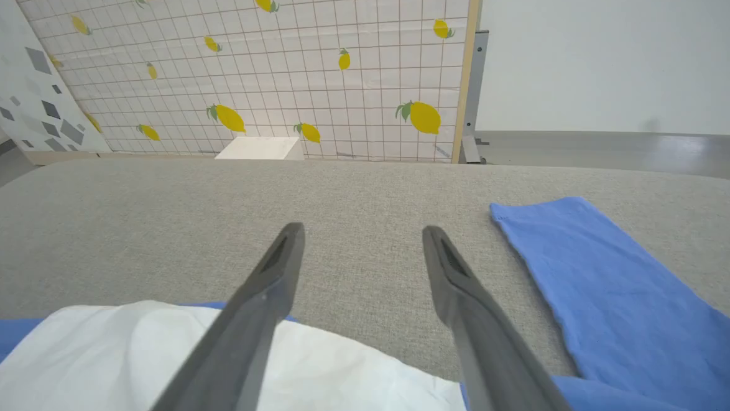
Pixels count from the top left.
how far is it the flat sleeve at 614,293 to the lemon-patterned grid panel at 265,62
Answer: That's roughly 0.859 m.
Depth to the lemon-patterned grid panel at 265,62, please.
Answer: That's 0.807 m.
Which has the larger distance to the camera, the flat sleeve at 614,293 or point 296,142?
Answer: Point 296,142 is more distant.
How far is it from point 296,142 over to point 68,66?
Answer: 0.784 m
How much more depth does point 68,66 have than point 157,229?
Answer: Roughly 0.607 m farther from the camera.
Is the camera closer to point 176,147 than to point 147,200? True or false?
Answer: False
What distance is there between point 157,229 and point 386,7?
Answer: Somewhere around 0.657 m.
